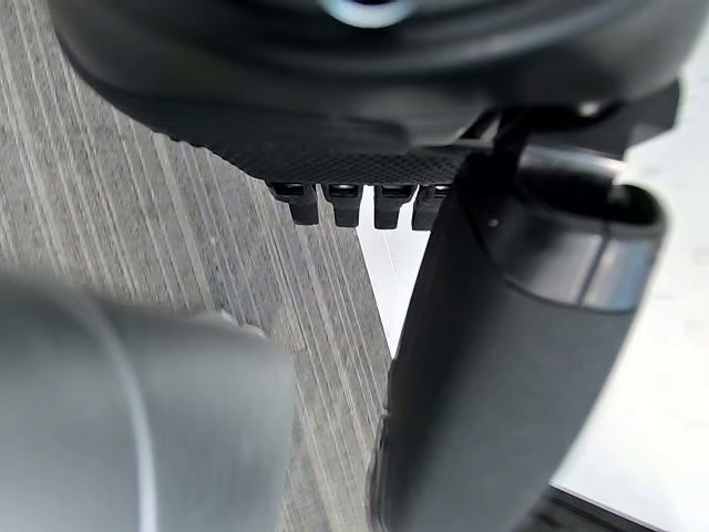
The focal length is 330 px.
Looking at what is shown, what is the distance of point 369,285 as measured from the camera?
0.614m

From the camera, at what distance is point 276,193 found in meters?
0.115

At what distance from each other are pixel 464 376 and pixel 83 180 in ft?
1.890

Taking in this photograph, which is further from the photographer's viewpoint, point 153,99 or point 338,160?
point 338,160

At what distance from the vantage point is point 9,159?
1.327 ft

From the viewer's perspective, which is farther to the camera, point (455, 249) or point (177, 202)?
point (177, 202)

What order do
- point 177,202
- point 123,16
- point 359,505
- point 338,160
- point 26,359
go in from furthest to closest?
1. point 359,505
2. point 177,202
3. point 26,359
4. point 338,160
5. point 123,16

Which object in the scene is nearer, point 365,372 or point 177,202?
point 177,202

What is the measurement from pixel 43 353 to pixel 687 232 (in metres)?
0.350

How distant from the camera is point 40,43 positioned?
1.399 feet

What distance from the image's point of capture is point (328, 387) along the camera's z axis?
0.560 meters

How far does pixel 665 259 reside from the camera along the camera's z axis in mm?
226

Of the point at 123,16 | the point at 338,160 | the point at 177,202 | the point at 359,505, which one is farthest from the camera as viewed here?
the point at 359,505

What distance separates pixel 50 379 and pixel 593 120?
179mm

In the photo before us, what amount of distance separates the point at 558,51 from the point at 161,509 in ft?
0.663

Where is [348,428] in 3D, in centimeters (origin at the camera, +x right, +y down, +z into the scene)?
(-3.7, 24.8, 56.7)

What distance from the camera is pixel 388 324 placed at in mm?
602

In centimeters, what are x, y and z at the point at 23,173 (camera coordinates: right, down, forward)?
(-43.7, -13.8, 41.0)

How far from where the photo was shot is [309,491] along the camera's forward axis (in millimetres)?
530

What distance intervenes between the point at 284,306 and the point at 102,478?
0.427 meters

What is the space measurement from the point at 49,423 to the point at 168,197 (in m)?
0.450

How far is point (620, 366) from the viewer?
0.270m

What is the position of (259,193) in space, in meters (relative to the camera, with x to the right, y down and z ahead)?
(-0.180, -0.146, 0.541)
